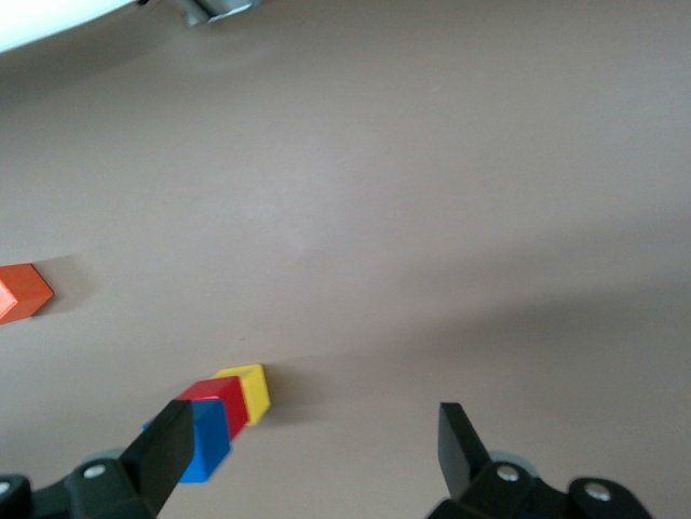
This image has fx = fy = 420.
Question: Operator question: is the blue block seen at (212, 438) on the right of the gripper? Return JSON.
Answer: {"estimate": false}

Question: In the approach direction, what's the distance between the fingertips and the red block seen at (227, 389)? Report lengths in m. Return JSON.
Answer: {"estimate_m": 0.222}

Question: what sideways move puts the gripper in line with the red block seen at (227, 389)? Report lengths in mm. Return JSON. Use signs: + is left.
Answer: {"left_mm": 101}

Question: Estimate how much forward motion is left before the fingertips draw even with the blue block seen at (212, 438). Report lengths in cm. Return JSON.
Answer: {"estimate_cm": 16.8}

